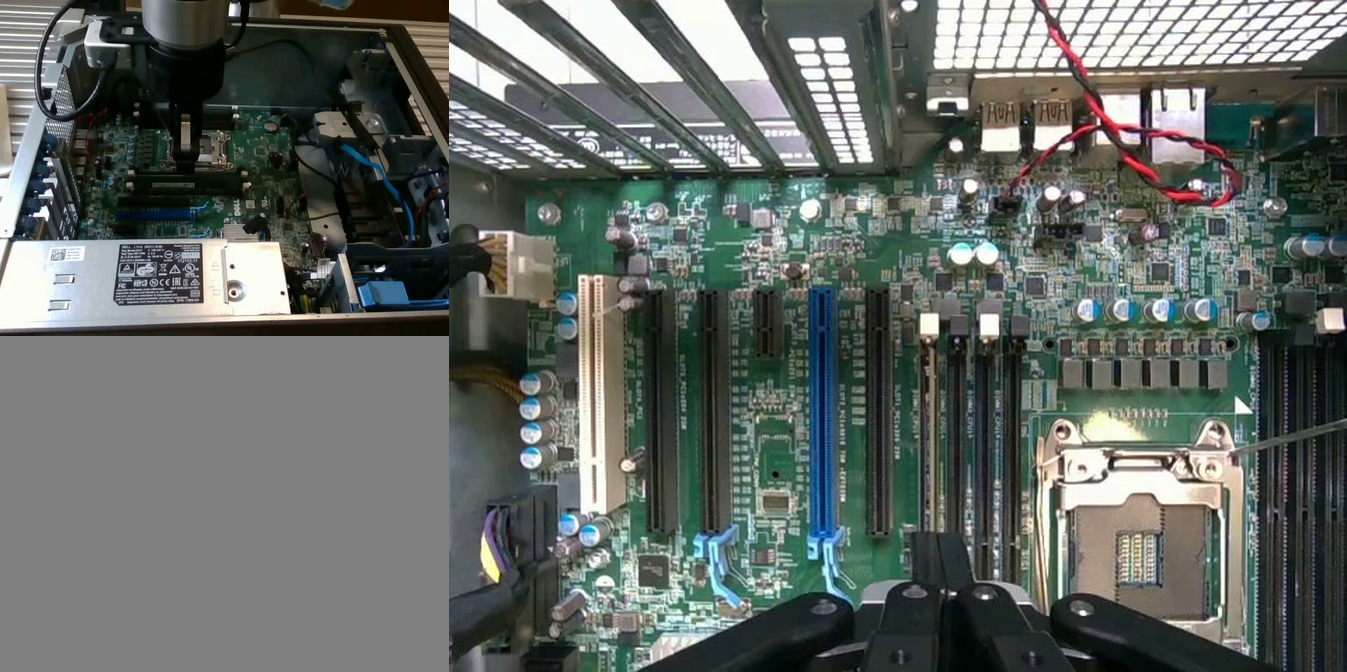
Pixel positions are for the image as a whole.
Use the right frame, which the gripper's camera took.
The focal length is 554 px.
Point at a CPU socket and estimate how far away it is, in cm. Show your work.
Position in the image: (1144, 539)
Endpoints: (1038, 532), (1244, 534)
Span in the image = sqrt((1244 - 1038)^2 + (534 - 532)^2) = 206 px
Actual span ≈ 7.6 cm
Depth = focal length * actual span / span in the image = 554 * 7.6 / 206 = 20.4 cm
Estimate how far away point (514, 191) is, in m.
0.208
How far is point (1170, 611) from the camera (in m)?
0.203
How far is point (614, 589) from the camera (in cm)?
21.1
